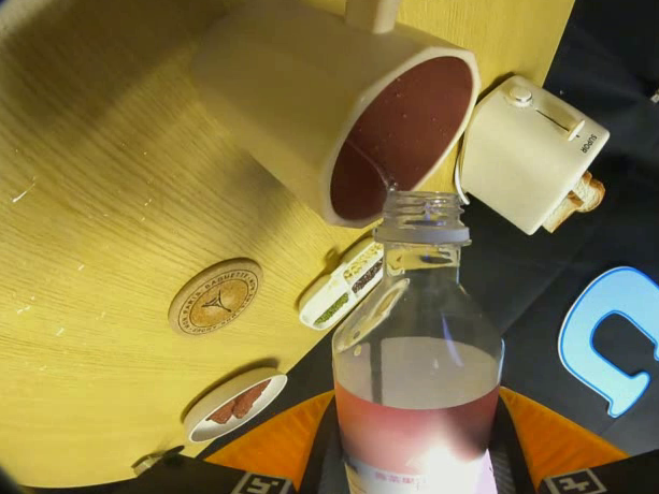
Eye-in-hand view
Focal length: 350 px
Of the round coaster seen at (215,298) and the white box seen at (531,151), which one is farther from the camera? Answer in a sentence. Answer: The white box is the farther one.
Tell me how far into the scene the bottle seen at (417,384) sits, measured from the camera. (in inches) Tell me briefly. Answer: About 3.6 in from the camera.
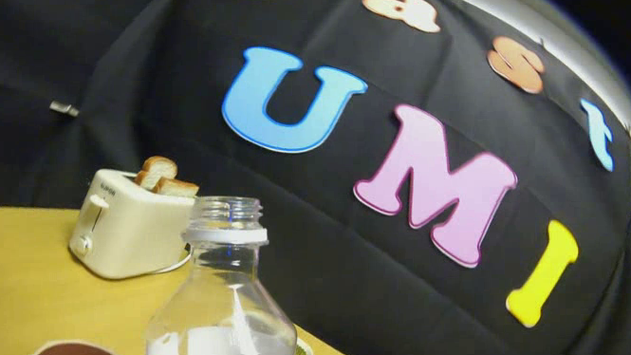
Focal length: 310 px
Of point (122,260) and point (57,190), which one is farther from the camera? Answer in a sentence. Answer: Point (57,190) is the farther one.
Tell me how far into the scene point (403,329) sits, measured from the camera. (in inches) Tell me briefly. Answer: About 24.2 in from the camera.
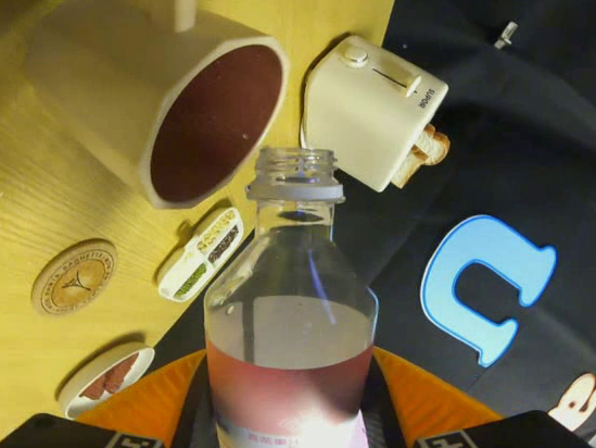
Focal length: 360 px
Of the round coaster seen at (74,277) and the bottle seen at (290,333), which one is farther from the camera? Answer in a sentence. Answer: The round coaster is the farther one.
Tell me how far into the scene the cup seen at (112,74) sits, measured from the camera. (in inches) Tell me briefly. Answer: About 3.1 in from the camera.
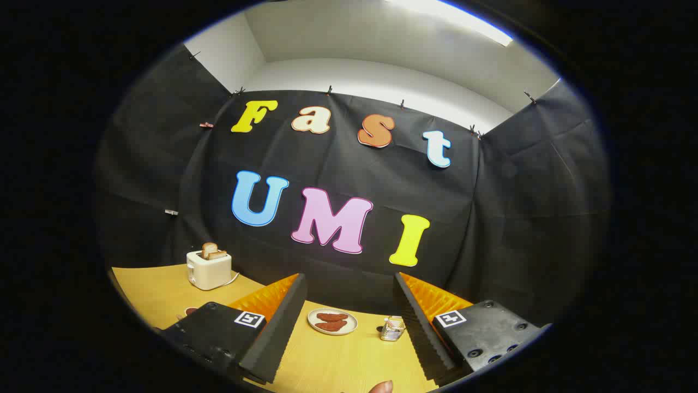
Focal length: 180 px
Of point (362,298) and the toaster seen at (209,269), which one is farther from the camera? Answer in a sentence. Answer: Point (362,298) is the farther one.
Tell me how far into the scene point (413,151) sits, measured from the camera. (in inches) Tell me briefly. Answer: About 35.4 in from the camera.
